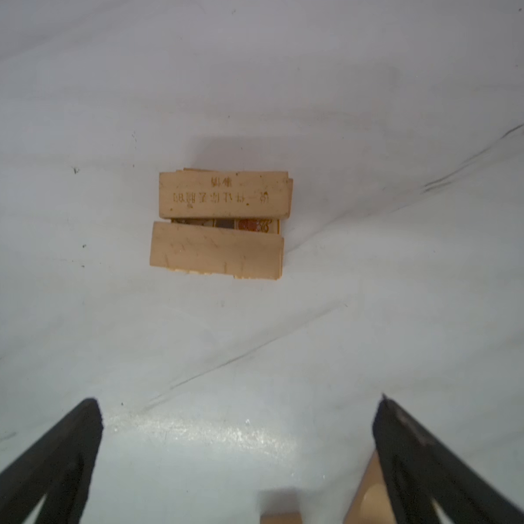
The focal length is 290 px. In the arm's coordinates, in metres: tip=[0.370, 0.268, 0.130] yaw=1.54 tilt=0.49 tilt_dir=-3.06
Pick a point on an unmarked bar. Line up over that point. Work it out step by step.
Unmarked bar: pixel (215, 249)
Spot straight below the gripper: (242, 326)
Error right in the image ≈ -0.014 m
Error up in the image ≈ 0.051 m
Image right, in the arm's axes = (cos(yaw), sin(yaw)) = (cos(1.54), sin(1.54)) = (0.031, 1.000)
Image up, in the arm's axes = (-sin(yaw), cos(yaw)) = (-1.000, 0.031)
Move = error right * image right + error up * image up = -0.014 * (0.031, 1.000) + 0.051 * (-1.000, 0.031) = (-0.051, -0.012) m
Goal = tip + move = (0.370, 0.268) + (-0.051, -0.012) = (0.319, 0.256) m
Length of the move = sqrt((-0.051)^2 + (-0.012)^2) = 0.052 m
Already lined up (within 0.02 m)? 0.052 >= 0.02, so no
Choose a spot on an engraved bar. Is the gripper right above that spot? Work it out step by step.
Engraved bar: pixel (225, 194)
Spot straight below the gripper: (242, 326)
Error right in the image ≈ -0.008 m
Error up in the image ≈ 0.080 m
Image right, in the arm's axes = (cos(yaw), sin(yaw)) = (cos(1.54), sin(1.54)) = (0.031, 1.000)
Image up, in the arm's axes = (-sin(yaw), cos(yaw)) = (-1.000, 0.031)
Move = error right * image right + error up * image up = -0.008 * (0.031, 1.000) + 0.080 * (-1.000, 0.031) = (-0.080, -0.006) m
Goal = tip + move = (0.370, 0.268) + (-0.080, -0.006) = (0.290, 0.262) m
Length of the move = sqrt((-0.080)^2 + (-0.006)^2) = 0.080 m
Lined up (within 0.02 m)? 0.080 >= 0.02, so no
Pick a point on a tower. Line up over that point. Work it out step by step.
Tower: pixel (218, 224)
Spot straight below the gripper: (242, 326)
Error right in the image ≈ -0.013 m
Error up in the image ≈ 0.066 m
Image right, in the arm's axes = (cos(yaw), sin(yaw)) = (cos(1.54), sin(1.54)) = (0.031, 1.000)
Image up, in the arm's axes = (-sin(yaw), cos(yaw)) = (-1.000, 0.031)
Move = error right * image right + error up * image up = -0.013 * (0.031, 1.000) + 0.066 * (-1.000, 0.031) = (-0.066, -0.011) m
Goal = tip + move = (0.370, 0.268) + (-0.066, -0.011) = (0.304, 0.257) m
Length of the move = sqrt((-0.066)^2 + (-0.011)^2) = 0.067 m
Already lined up (within 0.02 m)? 0.067 >= 0.02, so no
